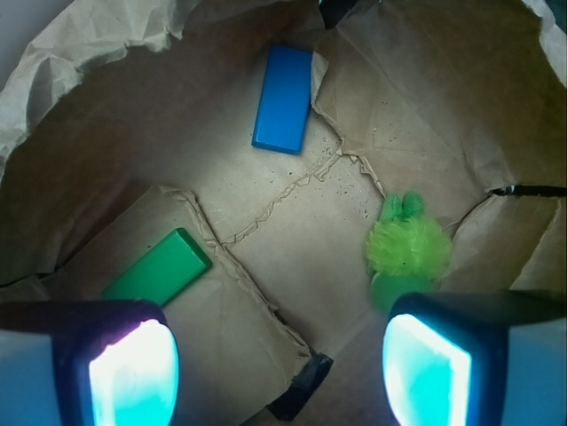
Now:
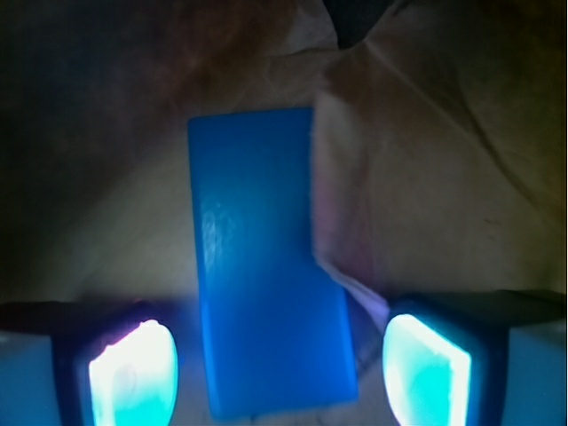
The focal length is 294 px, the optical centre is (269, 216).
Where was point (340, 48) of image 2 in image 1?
[325, 29]
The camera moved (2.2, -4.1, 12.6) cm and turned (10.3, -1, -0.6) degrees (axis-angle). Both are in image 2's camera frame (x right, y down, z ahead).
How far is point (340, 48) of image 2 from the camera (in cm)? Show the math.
Match in image 1: (325, 29)
Lens distortion: too large to triangulate
Estimated depth ≈ 7.5 cm
